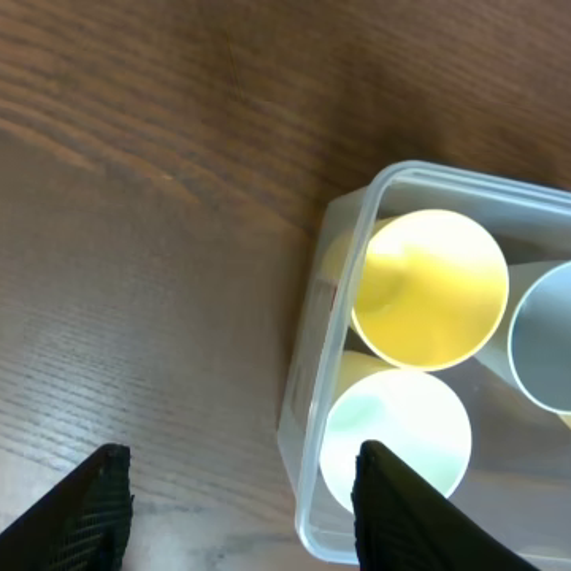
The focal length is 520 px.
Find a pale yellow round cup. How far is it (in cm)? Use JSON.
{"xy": [433, 292], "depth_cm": 28.6}
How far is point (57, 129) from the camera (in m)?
0.292
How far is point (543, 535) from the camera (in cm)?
36.5
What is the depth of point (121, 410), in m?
0.315
